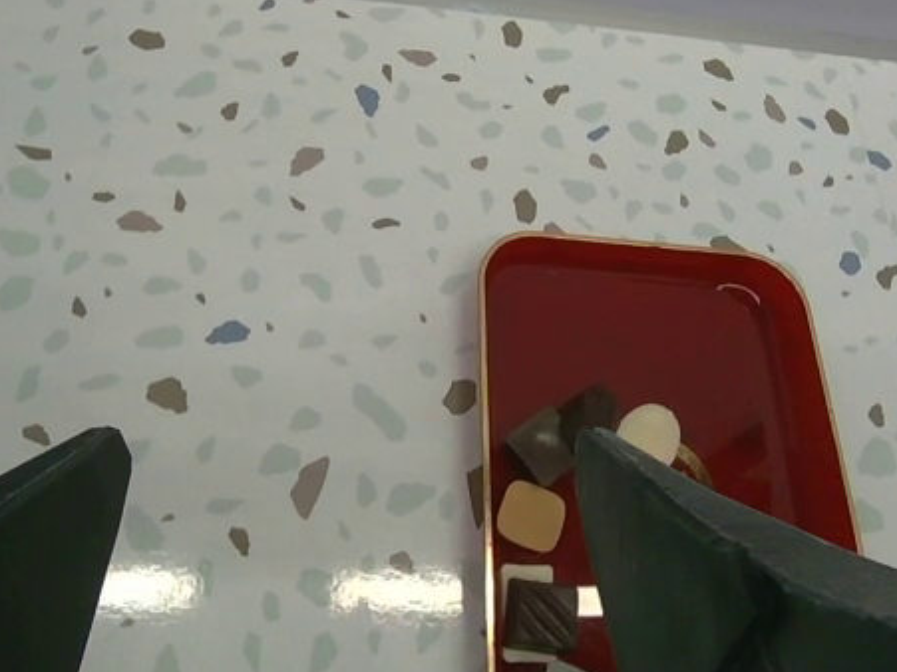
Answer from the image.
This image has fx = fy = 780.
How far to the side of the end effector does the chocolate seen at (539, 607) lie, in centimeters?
Right 6.6 centimeters.
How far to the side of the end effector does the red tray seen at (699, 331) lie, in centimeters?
Right 16.5 centimeters.
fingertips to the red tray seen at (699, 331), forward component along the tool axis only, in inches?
6.8 inches.
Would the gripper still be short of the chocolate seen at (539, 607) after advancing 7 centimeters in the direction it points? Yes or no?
No.
